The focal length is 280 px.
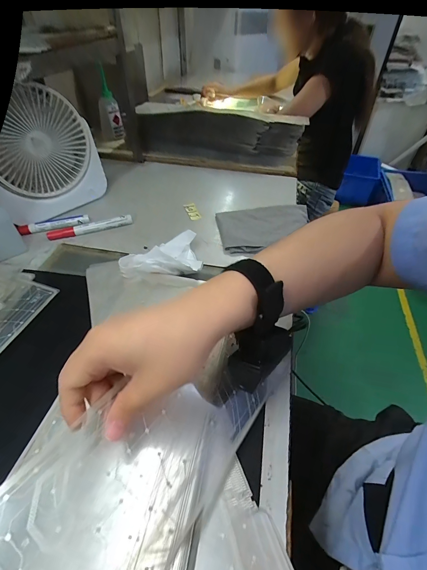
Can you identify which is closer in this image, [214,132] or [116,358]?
[116,358]

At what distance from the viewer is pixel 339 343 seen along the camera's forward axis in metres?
0.78

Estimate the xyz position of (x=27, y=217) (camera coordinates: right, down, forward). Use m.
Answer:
(-0.326, -0.119, 0.498)

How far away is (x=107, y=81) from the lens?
0.76m

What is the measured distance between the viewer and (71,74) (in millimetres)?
802

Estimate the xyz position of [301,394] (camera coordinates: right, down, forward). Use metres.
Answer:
(0.212, 0.263, 0.682)

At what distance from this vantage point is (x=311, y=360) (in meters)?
0.75

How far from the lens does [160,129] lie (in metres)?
0.70

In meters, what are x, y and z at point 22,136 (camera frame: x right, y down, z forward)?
(-0.297, -0.231, 0.442)

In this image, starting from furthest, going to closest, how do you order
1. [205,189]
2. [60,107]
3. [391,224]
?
[205,189] → [60,107] → [391,224]

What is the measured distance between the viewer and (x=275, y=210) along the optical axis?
0.55 metres

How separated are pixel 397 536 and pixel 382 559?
24 millimetres

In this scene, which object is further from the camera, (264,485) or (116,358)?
(264,485)

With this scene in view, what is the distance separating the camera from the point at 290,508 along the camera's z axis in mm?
230

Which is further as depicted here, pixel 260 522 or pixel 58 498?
pixel 260 522

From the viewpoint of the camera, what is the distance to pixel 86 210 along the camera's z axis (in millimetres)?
575

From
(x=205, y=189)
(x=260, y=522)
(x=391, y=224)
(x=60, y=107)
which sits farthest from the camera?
(x=205, y=189)

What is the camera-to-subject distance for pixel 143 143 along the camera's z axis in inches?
28.81

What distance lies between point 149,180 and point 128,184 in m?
0.05

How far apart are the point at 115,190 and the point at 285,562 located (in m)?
0.62

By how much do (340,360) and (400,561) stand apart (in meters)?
0.55

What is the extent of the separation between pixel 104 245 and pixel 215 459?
1.207ft

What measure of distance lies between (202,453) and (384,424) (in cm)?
40.5
